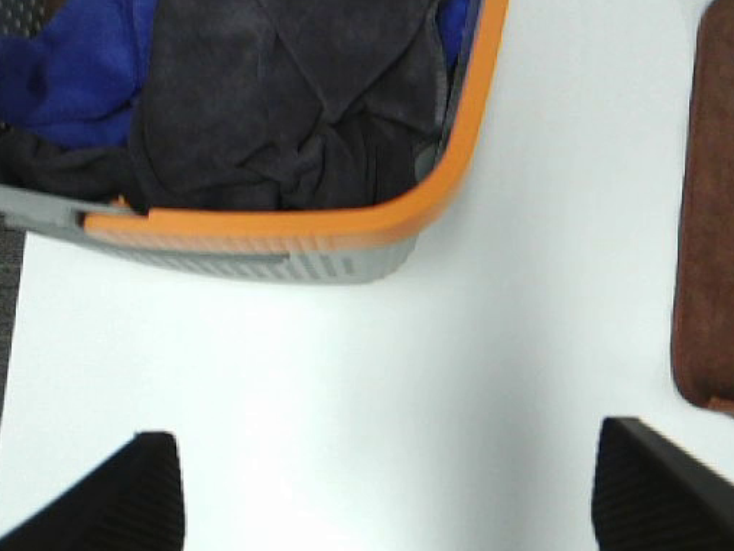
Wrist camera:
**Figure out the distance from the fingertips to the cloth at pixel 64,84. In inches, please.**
14.3

